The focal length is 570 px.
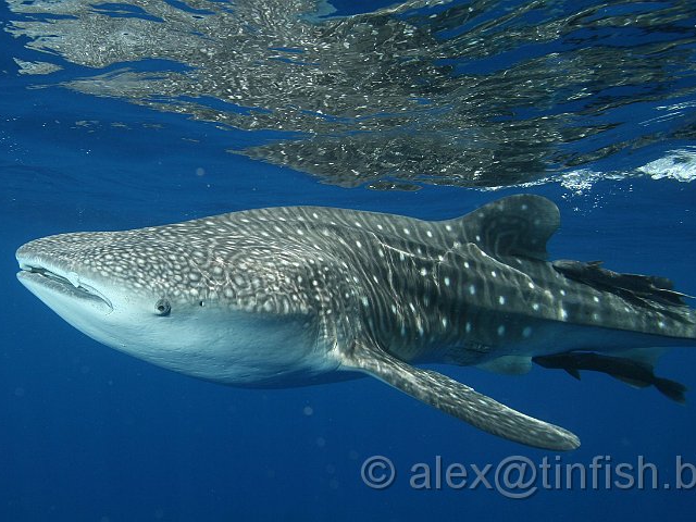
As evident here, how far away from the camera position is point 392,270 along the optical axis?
6083 millimetres

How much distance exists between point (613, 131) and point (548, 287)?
26.4 ft

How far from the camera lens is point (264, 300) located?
4.34 m

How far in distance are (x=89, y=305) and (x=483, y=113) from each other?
412 inches

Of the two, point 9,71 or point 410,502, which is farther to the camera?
point 410,502

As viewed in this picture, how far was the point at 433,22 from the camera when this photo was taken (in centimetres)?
861

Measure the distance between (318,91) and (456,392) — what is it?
874cm

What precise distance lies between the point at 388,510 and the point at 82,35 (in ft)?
166

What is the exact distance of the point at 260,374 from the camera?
480 cm

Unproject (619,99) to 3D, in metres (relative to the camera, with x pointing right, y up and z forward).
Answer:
(5.45, 3.24, 11.29)

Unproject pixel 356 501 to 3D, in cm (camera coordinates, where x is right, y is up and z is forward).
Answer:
(96, -2790, 6600)

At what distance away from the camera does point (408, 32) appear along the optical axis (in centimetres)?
895

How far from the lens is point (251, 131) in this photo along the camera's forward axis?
1470 centimetres

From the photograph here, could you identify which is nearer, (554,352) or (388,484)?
(554,352)

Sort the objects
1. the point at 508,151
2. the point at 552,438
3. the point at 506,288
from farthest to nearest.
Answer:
the point at 508,151
the point at 506,288
the point at 552,438

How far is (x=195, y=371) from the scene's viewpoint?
4.52 metres

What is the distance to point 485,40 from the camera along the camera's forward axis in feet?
30.1

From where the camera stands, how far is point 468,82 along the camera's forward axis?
10864 millimetres

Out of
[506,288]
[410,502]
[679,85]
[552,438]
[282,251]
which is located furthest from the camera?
[410,502]

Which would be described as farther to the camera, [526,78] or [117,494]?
[117,494]

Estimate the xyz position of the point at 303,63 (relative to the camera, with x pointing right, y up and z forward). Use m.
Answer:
(-0.80, 3.60, 10.41)

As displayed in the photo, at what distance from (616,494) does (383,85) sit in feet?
166

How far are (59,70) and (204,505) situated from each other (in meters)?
52.9
